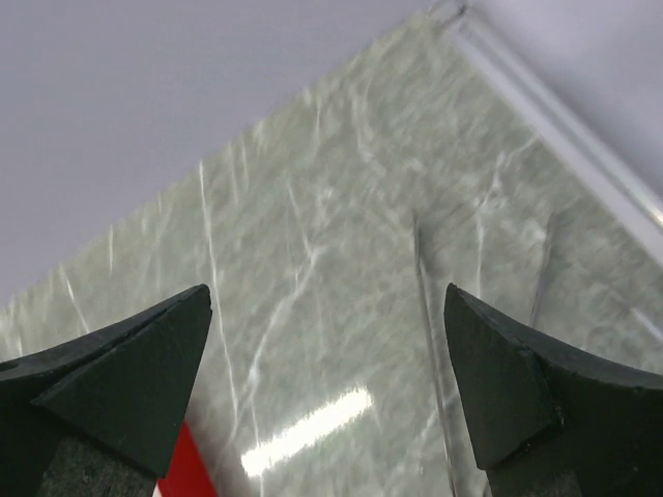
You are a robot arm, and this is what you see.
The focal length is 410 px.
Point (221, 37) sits 39.7 centimeters from the camera.
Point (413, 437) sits 35.3 centimeters from the camera.
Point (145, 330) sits 10.3 centimeters from the camera.
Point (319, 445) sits 37.6 centimeters from the camera.
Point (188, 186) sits 51.4 centimeters from the camera.
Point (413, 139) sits 43.4 centimeters from the camera.
